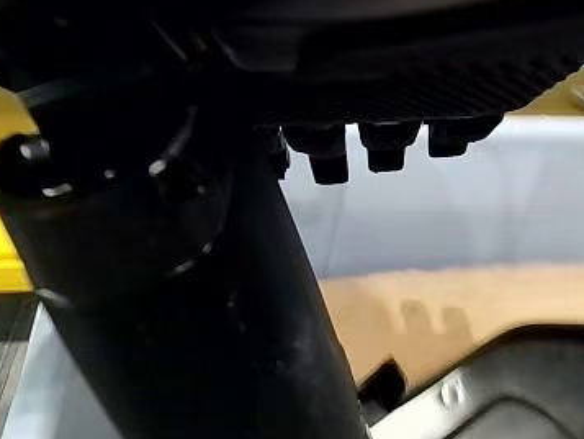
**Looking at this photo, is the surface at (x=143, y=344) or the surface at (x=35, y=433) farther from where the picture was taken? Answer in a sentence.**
It would be the surface at (x=35, y=433).

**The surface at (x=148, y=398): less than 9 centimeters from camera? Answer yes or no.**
yes

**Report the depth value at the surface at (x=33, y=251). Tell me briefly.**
About 5.4 centimeters from the camera.

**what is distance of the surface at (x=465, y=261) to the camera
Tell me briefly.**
Roughly 34.0 centimeters.

